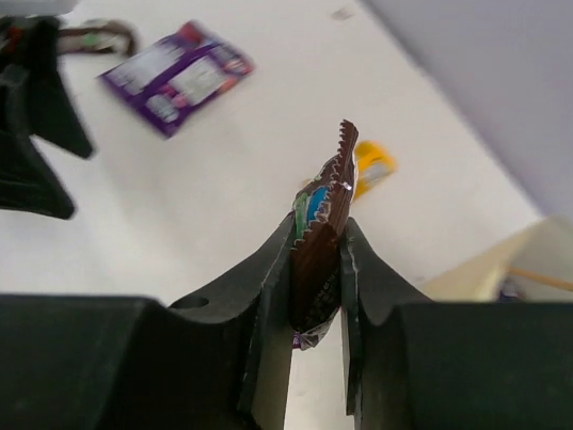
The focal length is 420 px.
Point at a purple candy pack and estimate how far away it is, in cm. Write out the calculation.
Location: (180, 73)
Edge pixels: (132, 108), (220, 38)
Apparent size = √((220 − 132)² + (108 − 38)²) = 112 px
Real size ≈ 16.4 cm
Distance = focal length × real size / apparent size = 420 × 16.4 / 112 = 61.5 cm
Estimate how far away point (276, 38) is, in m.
0.685
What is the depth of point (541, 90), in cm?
53.3
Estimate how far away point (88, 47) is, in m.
0.604
